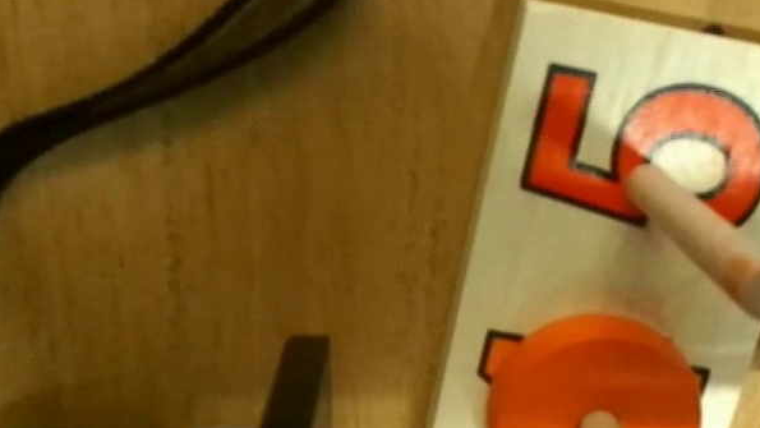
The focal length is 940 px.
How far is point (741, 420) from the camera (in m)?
0.187
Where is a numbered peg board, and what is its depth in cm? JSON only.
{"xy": [635, 88], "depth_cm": 16.1}
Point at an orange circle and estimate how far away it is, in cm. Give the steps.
Location: (594, 363)
Opposite edges: (487, 415), (699, 415)
Span in the image = 699 - 487 = 212 px
Physical span: about 3.7 cm
Depth = focal length * physical span / span in the image = 940 * 3.7 / 212 = 16.4 cm
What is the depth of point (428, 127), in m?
0.170
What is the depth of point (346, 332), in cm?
18.2
